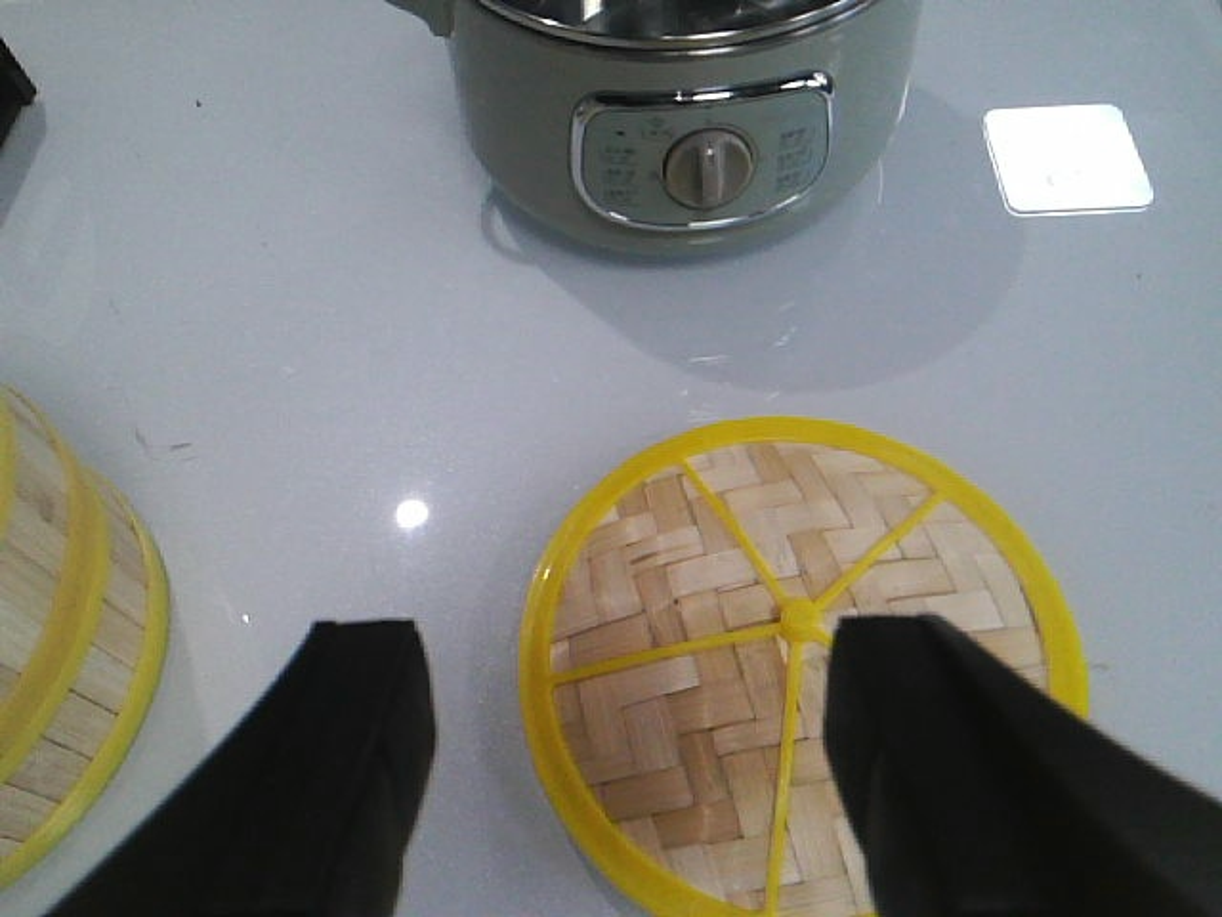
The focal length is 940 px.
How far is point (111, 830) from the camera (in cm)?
37.4
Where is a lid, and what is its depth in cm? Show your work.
Location: (694, 587)
Edges: (578, 846), (962, 482)
Size in the image = √((962 − 578)² + (846 − 482)²) = 529 px
Actual size ≈ 21.9 cm
Distance = focal length × actual size ÷ size in the image = 940 × 21.9 ÷ 529 = 38.9 cm
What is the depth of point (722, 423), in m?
0.437
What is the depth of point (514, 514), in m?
0.439
